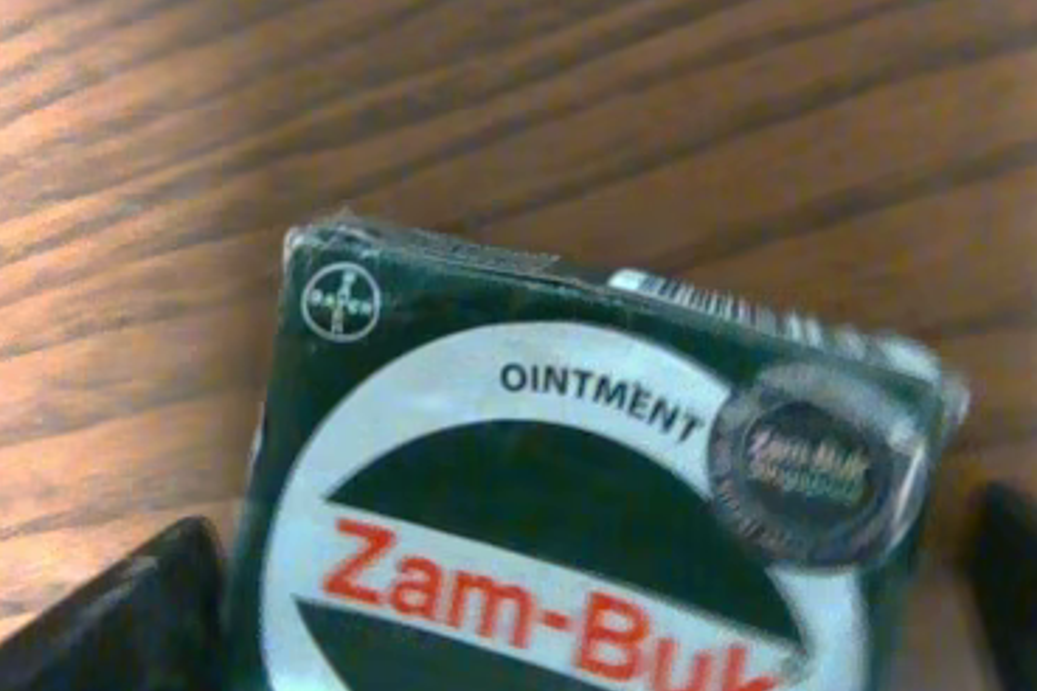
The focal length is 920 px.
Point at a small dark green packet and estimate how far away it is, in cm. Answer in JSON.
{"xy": [591, 464], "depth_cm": 8.0}
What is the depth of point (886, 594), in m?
0.076
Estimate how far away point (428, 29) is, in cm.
11.1
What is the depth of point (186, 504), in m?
0.119
